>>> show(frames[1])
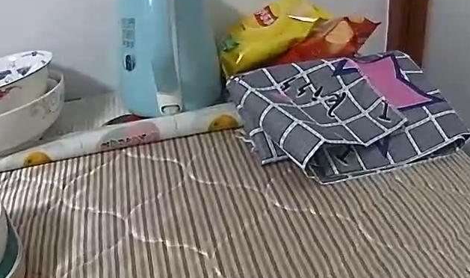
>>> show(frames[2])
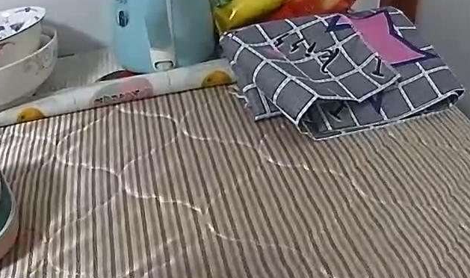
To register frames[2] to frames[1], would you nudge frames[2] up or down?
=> down
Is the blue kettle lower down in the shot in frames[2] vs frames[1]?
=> no
